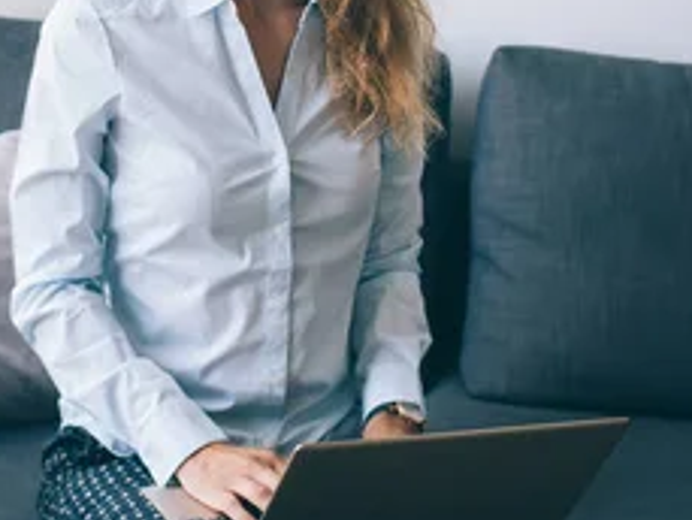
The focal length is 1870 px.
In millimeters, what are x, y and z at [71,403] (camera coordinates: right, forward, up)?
(-281, 1910, -147)

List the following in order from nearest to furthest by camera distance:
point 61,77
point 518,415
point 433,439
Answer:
point 433,439
point 61,77
point 518,415

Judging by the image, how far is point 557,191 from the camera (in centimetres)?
237

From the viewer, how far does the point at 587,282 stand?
235 cm

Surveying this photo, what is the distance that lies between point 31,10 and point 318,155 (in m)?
0.96

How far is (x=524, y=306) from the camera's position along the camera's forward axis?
7.77 feet

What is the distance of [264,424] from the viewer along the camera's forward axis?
1.93m

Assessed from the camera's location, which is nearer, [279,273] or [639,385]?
[279,273]

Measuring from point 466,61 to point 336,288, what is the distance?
0.80 meters

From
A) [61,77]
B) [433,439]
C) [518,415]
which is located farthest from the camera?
[518,415]

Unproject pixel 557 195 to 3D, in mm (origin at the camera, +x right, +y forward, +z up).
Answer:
(264, 2369, 82)

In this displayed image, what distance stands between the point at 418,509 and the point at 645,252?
0.84m

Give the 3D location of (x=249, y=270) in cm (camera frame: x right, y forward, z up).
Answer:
(-10, 189, -1)

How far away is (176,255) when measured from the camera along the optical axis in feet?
6.16

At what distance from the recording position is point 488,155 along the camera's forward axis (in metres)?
2.43

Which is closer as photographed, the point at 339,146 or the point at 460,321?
the point at 339,146

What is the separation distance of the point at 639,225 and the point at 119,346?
80 cm

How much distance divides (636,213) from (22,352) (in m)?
0.77

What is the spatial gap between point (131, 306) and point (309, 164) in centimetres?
23

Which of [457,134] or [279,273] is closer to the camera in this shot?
[279,273]

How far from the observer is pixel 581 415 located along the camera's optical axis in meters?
2.37

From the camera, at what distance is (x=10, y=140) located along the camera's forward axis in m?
2.31

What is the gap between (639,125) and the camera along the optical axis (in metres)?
2.38
